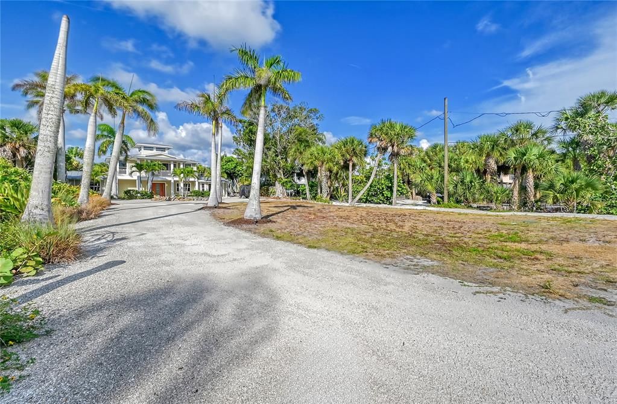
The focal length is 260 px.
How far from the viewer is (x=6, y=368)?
200 centimetres

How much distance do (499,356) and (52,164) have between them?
9.37 metres

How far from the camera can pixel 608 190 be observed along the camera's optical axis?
13258mm

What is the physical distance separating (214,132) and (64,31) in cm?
1198

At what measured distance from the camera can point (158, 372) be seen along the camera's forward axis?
2066 mm

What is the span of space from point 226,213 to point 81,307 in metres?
12.1

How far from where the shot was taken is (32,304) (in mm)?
3125

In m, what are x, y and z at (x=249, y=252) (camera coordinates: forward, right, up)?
(6.14, -1.37, -1.19)

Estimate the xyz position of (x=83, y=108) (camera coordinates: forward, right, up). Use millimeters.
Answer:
(16031, -13753, 5696)

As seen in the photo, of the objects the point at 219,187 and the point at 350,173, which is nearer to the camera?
the point at 219,187

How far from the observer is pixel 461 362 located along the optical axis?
2.27 metres

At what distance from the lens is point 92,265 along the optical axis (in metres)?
4.80

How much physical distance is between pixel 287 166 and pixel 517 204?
77.2ft

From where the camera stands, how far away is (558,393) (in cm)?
190

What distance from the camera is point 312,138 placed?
108 feet

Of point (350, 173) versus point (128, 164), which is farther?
point (128, 164)

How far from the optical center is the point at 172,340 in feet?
8.20

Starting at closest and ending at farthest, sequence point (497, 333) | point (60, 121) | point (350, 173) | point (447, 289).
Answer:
1. point (497, 333)
2. point (447, 289)
3. point (60, 121)
4. point (350, 173)

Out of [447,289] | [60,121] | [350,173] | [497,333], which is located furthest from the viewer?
[350,173]

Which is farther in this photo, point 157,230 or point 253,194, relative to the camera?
point 253,194

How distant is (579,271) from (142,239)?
9.96 metres

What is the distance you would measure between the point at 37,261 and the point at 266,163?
97.6ft

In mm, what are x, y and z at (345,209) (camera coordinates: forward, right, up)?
(18469, 2591, -531)
